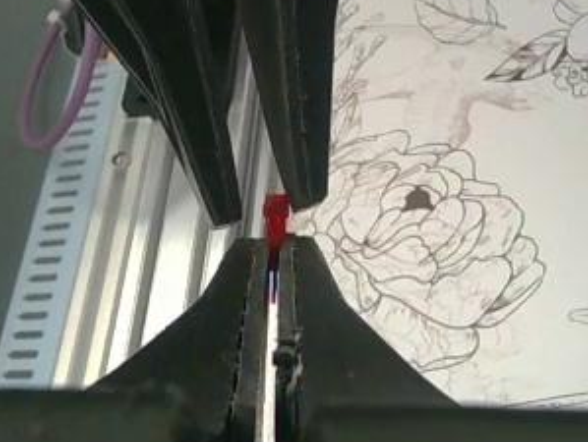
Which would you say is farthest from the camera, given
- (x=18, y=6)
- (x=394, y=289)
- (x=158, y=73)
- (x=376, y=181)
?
(x=18, y=6)

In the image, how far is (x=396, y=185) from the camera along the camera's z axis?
1.327ft

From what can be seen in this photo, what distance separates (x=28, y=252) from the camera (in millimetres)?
456

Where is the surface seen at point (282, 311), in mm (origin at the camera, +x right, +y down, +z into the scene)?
(-2, 12, 104)

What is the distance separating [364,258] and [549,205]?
0.093 meters

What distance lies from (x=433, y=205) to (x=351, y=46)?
0.123m

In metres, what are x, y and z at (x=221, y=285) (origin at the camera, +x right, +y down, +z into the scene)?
(-0.011, 0.009, 0.113)

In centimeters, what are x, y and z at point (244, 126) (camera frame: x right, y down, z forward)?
(-2.9, -5.6, 45.3)

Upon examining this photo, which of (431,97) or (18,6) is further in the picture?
(18,6)

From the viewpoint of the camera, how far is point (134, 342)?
1.332ft

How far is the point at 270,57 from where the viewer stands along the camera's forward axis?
137mm

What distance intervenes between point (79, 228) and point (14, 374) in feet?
0.289

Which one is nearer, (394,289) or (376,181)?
(394,289)

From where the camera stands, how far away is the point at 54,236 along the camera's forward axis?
0.456 metres

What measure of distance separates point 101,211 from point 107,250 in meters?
0.027

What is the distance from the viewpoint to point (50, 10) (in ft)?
1.817

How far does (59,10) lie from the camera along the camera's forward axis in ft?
1.740

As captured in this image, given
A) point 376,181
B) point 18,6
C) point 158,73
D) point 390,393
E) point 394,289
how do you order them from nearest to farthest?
point 390,393
point 158,73
point 394,289
point 376,181
point 18,6

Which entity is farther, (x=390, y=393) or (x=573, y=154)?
(x=573, y=154)

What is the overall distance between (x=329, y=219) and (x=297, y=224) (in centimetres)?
1.7

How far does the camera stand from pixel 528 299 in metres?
0.356

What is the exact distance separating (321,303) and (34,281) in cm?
37.2

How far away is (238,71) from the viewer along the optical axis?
1.556 ft
